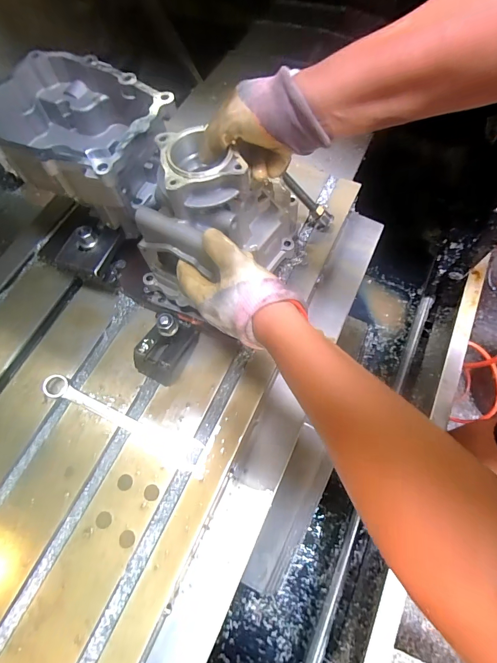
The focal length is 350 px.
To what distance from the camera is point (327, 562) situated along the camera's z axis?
81.4 centimetres

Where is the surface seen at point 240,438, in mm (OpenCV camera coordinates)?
(-12, 161, 524)

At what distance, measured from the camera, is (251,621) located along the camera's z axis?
0.781m

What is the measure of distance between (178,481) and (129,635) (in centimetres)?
18.1

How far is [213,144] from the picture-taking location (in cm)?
37.0

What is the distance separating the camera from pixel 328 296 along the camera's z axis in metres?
0.697

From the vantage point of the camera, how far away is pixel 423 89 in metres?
0.301

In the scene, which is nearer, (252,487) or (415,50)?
(415,50)

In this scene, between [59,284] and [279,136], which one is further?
[59,284]

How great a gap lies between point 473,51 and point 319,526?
2.928 feet

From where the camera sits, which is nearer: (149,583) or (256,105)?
(256,105)

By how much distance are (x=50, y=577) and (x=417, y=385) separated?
31.82 inches

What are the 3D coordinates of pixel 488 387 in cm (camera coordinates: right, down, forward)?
(89.4, 20.8, 128.7)

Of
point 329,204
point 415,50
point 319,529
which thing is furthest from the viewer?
point 319,529

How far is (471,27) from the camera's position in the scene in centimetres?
26.8

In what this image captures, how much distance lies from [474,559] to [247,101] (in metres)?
0.394

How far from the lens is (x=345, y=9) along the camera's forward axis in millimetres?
1116

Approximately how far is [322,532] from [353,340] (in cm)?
47.8

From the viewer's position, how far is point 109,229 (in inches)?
21.92

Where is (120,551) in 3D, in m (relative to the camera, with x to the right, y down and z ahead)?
(-0.170, 0.293, 0.461)

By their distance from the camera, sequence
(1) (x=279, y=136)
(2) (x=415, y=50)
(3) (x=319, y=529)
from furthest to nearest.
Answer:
(3) (x=319, y=529), (1) (x=279, y=136), (2) (x=415, y=50)

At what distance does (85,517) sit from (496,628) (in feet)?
1.545

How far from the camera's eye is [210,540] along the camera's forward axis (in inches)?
20.90
